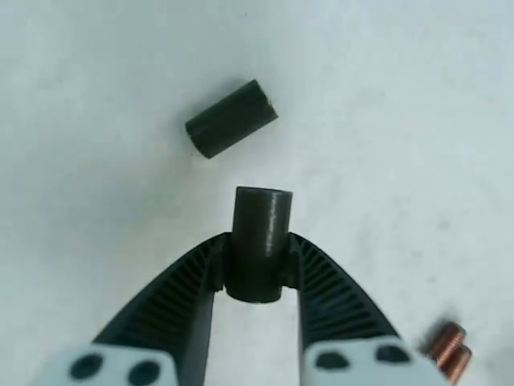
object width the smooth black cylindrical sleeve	1.9 cm
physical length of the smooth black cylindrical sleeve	3.8 cm
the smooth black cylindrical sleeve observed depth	11.6 cm
